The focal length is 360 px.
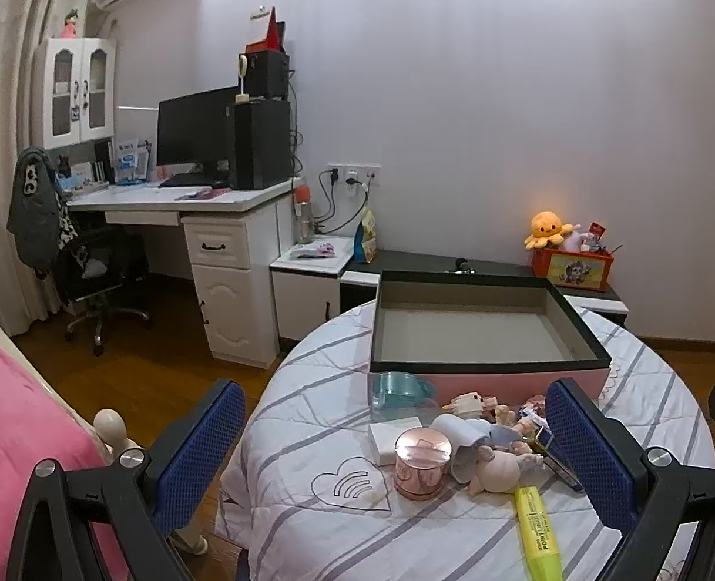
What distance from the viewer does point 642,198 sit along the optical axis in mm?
1257

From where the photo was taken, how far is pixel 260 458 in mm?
316

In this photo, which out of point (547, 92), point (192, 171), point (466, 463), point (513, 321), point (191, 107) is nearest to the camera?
point (466, 463)

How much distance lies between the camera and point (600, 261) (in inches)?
48.66

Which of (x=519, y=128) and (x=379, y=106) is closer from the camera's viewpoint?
(x=519, y=128)

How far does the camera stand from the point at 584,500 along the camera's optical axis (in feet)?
0.783

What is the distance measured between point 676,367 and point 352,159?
1.998 metres

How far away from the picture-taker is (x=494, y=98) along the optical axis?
1.294 metres

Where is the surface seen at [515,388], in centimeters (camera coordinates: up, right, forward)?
(-10.8, 16.9, 35.6)

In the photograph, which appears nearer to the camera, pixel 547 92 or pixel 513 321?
pixel 513 321

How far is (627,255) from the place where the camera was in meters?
1.385

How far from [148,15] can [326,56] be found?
4.416ft

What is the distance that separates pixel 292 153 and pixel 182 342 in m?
1.081

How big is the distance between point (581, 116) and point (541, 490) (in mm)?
1552

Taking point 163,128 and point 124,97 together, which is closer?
point 163,128

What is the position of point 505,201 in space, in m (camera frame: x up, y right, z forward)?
(0.390, 0.647, 1.465)

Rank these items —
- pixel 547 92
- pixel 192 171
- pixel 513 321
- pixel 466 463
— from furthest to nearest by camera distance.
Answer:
pixel 192 171 > pixel 547 92 > pixel 513 321 > pixel 466 463

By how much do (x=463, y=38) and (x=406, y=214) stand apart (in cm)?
84.9

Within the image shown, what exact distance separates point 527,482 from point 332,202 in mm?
1541

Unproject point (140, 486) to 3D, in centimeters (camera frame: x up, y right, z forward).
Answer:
(-4.5, -5.1, 6.3)

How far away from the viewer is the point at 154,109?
5.649ft

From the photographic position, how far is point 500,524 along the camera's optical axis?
0.235m

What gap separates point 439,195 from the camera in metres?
1.535
